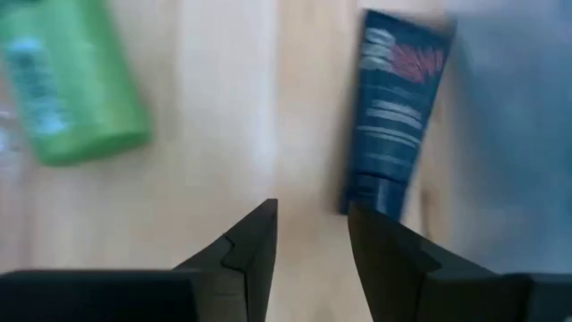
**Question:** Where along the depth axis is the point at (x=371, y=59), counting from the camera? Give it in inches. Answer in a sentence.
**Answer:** The estimated depth of the point at (x=371, y=59) from the camera is 5.5 inches.

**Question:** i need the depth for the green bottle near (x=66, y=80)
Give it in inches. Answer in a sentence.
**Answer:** The camera is separated from the green bottle near (x=66, y=80) by 3.7 inches.

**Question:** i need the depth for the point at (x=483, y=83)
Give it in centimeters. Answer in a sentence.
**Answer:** The point at (x=483, y=83) has a depth from the camera of 15.1 centimeters.

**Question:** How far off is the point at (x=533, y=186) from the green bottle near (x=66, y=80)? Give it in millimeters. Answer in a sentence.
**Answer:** A straight line from the green bottle near (x=66, y=80) to the point at (x=533, y=186) would be 218 millimeters long.

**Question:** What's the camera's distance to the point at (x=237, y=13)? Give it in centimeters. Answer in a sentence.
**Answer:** From the lens, the point at (x=237, y=13) is about 13.3 centimeters away.

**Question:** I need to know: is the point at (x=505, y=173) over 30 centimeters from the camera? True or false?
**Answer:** false

